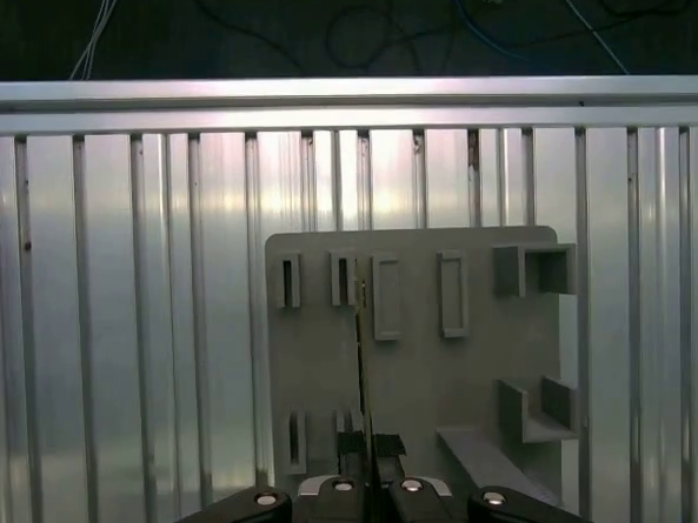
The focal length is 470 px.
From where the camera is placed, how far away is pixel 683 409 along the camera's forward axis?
1.150ft

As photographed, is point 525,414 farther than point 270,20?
No

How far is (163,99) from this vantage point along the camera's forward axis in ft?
1.055

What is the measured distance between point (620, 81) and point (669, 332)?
0.188 meters

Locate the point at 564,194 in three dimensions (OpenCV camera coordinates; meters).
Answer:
(0.157, -0.049, 0.343)

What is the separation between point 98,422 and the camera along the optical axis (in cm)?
32.0

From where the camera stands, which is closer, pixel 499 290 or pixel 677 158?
pixel 499 290

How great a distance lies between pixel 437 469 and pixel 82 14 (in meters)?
1.276

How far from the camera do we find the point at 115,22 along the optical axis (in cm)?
109.9

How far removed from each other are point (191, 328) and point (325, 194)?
0.134m

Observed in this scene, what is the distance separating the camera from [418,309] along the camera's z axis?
1.071ft

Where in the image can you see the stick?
(363,361)

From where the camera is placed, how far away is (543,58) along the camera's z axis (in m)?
1.168

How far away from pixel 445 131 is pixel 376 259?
107 mm

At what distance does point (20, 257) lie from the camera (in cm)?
31.7

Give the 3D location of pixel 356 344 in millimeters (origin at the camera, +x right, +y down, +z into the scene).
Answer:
(5, 58, 324)

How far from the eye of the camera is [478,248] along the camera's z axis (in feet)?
1.084
